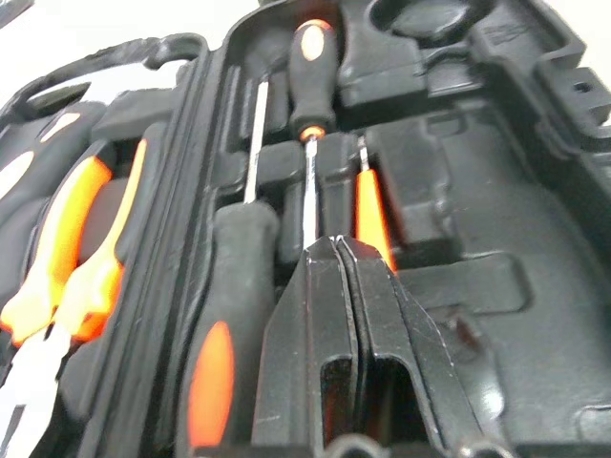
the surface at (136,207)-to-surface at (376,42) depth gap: 1.1 inches
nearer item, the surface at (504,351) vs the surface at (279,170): the surface at (504,351)
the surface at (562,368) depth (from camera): 3.5 inches
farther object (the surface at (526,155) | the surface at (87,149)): the surface at (87,149)
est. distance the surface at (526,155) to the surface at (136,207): 5.4 inches
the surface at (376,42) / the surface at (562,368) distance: 5.5 inches
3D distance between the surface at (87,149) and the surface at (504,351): 7.2 inches
